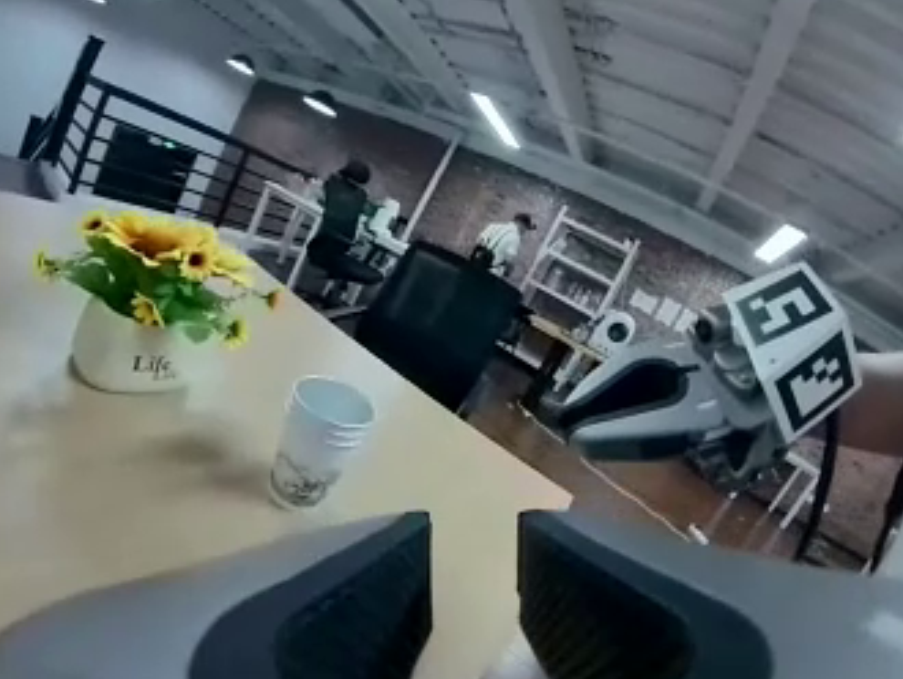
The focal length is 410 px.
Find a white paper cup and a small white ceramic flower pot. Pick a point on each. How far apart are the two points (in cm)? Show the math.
White paper cup: pixel (318, 439), depth ≈ 30.4 cm
Small white ceramic flower pot: pixel (138, 365), depth ≈ 33.1 cm
Difference across the image ≈ 19.8 cm
Depth difference = 33.1 − 30.4 = 2.7 cm
Total distance = √(difference across the image² + depth difference²) = √(19.8² + 2.7²) = 20.0 cm
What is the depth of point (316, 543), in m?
0.084
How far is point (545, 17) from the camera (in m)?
2.530
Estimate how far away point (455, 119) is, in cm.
480.6
